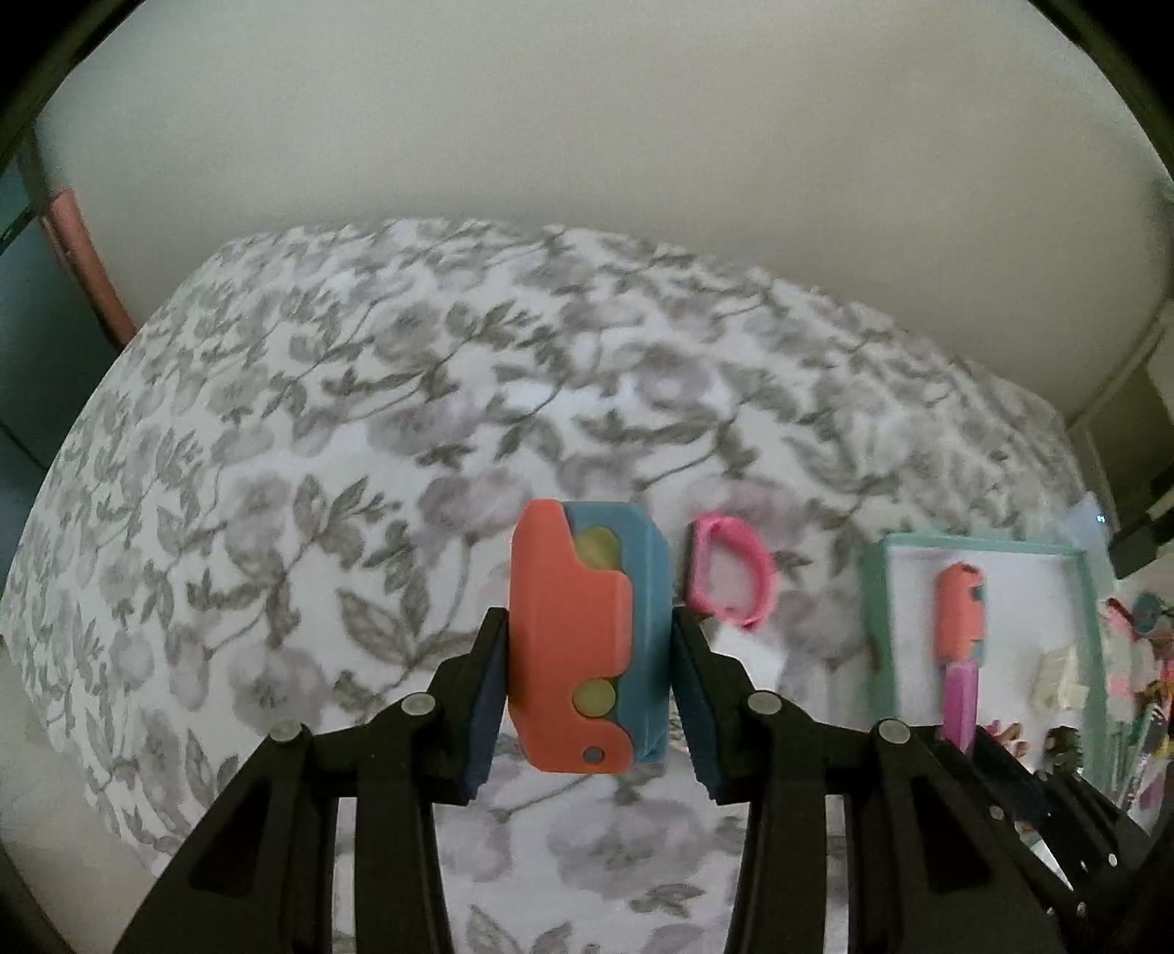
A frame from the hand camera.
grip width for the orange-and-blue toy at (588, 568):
38 mm.
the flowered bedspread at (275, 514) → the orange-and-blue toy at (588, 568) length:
247 mm.
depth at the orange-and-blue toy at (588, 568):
107 mm.
